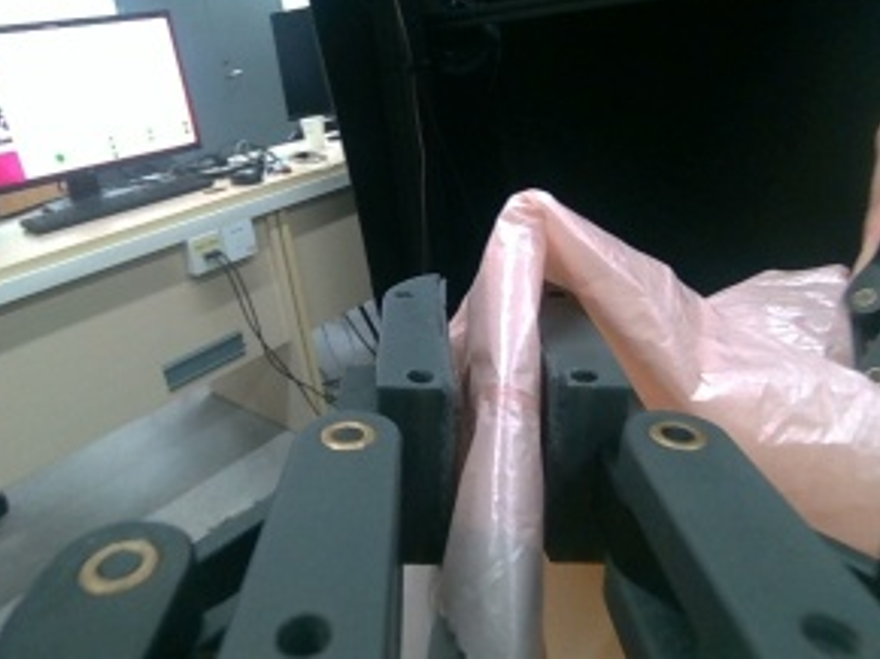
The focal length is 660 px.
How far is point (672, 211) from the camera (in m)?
1.28
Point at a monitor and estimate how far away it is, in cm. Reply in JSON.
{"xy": [50, 101], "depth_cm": 151.9}
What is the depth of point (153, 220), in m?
1.41
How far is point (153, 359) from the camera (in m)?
1.45
